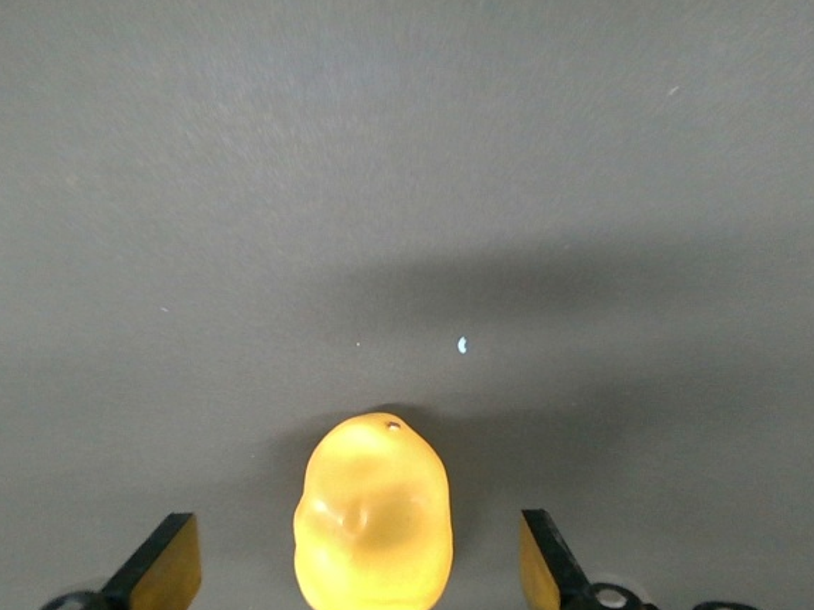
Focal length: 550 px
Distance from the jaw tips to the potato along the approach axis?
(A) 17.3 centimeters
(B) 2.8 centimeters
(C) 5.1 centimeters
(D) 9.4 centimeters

(B) 2.8 centimeters

